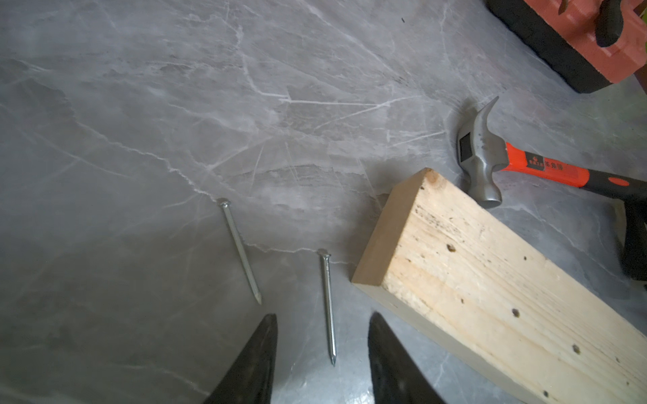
### what's the side-to-side gap from the fingers to the hammer
14.1cm to the right.

### Left of the end effector or right of it, where's the red tool case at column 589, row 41?
Right.

### How much does the wrist need to advance for the fingertips to be even with the hammer?
12.8cm.

